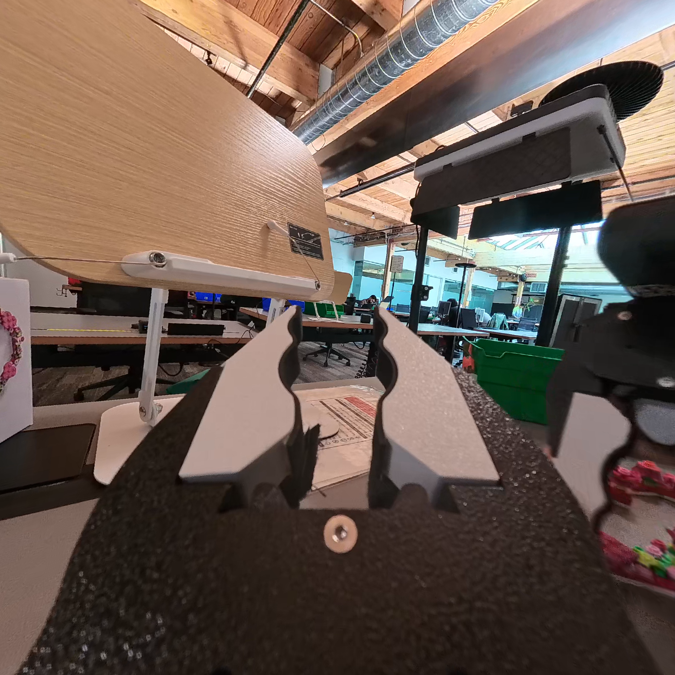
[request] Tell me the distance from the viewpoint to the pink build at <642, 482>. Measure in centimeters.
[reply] roughly 27.1 cm
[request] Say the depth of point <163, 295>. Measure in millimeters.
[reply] roughly 245 mm
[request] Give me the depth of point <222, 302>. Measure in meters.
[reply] roughly 3.599 m
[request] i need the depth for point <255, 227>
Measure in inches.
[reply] roughly 12.5 in
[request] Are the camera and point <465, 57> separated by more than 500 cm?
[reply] no
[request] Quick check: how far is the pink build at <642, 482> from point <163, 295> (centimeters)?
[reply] roughly 47.6 cm
